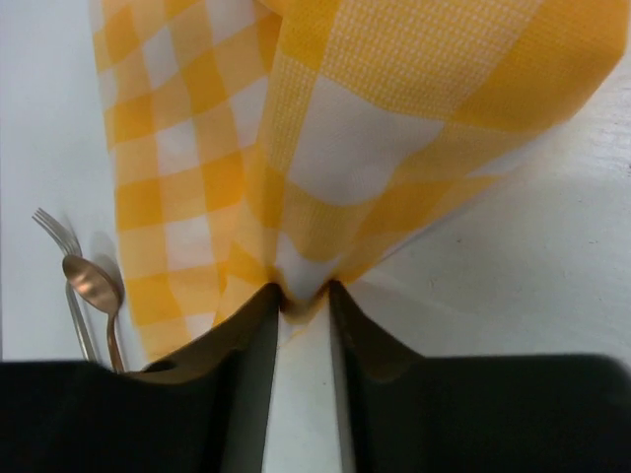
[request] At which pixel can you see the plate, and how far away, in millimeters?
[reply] I can't see the plate here.
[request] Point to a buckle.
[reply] I can't answer that: there isn't a buckle in the photo.
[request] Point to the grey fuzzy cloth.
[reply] I'd need a view that shows the grey fuzzy cloth, and this one doesn't.
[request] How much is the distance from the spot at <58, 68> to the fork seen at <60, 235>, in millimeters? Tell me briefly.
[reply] 137 millimeters or so.
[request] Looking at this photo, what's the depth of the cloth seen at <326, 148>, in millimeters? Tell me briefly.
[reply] It's roughly 109 millimeters from the lens.
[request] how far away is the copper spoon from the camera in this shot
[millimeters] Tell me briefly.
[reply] 273 millimeters or so.
